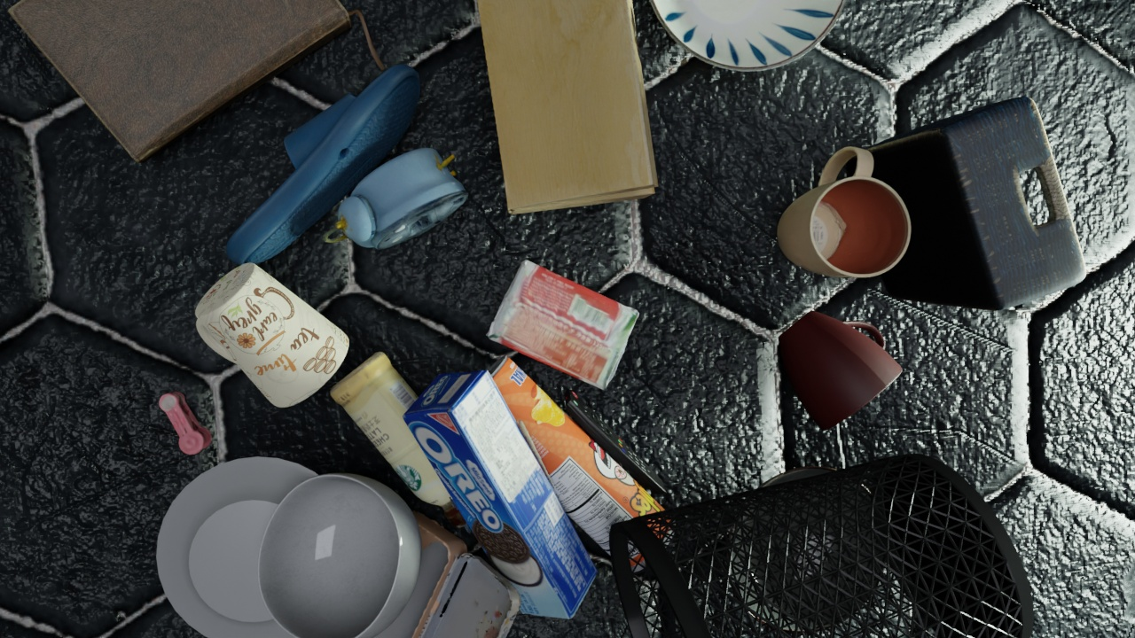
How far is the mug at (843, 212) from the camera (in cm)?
69.8
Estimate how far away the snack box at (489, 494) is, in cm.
66.9
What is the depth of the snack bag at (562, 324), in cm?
71.3
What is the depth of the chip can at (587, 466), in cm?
70.8
